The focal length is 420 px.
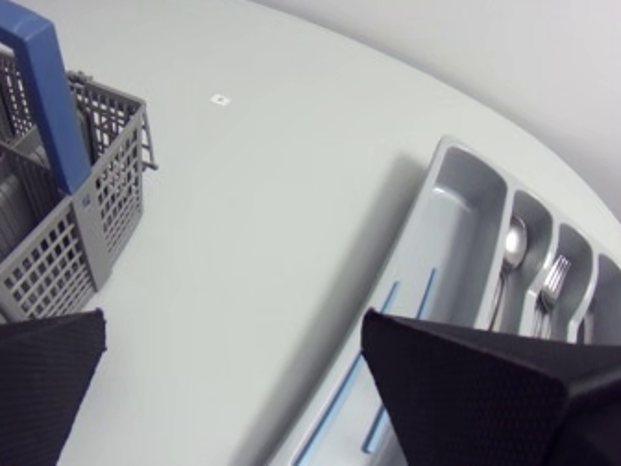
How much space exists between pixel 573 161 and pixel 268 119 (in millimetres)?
539

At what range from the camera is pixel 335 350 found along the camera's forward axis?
12.14 inches

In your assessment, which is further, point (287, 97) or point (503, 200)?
point (287, 97)

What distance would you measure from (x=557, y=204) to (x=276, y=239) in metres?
0.41

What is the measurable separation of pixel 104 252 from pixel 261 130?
0.738 ft

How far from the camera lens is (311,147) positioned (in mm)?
426

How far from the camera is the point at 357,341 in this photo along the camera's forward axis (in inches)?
10.60

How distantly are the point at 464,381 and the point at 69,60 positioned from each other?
51.9cm

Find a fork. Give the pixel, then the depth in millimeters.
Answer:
(551,282), 400 millimeters

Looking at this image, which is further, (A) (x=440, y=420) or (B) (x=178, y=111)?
(B) (x=178, y=111)

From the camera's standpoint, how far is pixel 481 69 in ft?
1.89

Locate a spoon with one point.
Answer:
(511, 254)

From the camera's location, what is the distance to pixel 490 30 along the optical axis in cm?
52.7

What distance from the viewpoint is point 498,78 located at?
57.7 cm

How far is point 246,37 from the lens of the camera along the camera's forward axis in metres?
0.52

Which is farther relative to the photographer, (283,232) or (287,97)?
(287,97)

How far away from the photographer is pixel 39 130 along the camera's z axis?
0.495 feet

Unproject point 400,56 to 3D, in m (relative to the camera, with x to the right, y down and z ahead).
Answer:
(0.149, -0.272, 0.610)

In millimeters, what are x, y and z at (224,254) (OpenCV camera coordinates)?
(-68, 17, 328)

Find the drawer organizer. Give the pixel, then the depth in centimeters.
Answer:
(459, 208), 43.6 centimeters
